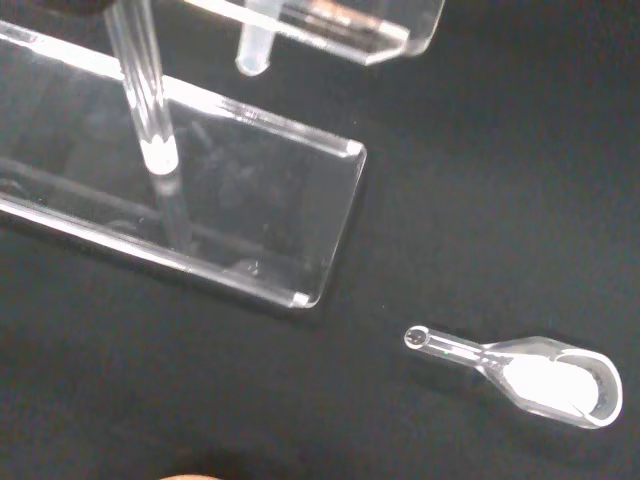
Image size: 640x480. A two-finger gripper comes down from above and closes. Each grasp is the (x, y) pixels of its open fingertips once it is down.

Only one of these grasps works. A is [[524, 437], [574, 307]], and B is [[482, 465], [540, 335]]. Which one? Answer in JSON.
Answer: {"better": "A", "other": "slips"}

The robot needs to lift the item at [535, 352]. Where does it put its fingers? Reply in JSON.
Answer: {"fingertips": [[534, 415], [564, 325]]}

